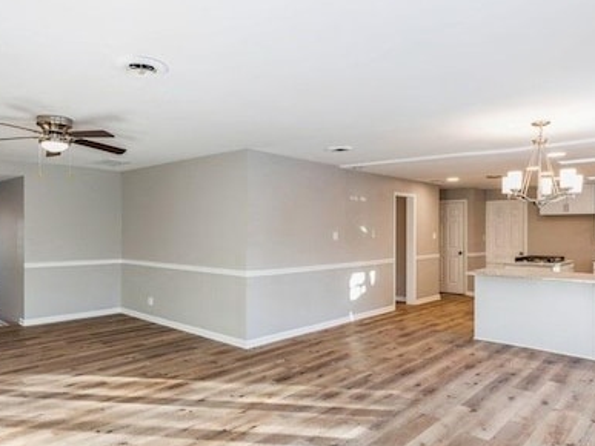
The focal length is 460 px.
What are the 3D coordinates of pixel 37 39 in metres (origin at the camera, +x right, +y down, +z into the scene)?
(-1.35, -0.95, 2.24)

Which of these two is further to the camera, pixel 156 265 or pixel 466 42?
pixel 156 265

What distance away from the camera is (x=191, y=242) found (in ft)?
19.6

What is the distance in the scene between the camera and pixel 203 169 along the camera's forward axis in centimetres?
584

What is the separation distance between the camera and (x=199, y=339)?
5622mm

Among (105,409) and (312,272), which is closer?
(105,409)

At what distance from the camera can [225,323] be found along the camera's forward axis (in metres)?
5.51

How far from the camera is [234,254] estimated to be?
17.8 ft

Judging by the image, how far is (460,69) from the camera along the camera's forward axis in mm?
2893

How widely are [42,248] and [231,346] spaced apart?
3.28 metres

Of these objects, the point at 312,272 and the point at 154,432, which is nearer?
the point at 154,432

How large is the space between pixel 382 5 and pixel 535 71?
1408mm

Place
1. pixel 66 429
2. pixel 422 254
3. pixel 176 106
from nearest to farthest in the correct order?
pixel 66 429
pixel 176 106
pixel 422 254

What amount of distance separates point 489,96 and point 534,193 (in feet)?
22.4

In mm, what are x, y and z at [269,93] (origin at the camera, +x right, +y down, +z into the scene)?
(-212, -917, 3255)

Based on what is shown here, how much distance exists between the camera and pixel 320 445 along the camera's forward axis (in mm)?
2937

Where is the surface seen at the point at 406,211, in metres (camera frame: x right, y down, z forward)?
(2.02, -0.21, 8.98)

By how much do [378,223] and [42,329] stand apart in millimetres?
5349

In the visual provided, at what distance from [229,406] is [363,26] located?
2825 mm

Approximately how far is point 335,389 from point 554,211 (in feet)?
22.4

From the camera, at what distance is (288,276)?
585 cm

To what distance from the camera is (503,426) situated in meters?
3.36

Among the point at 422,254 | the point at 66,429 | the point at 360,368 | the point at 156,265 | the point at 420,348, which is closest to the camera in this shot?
the point at 66,429
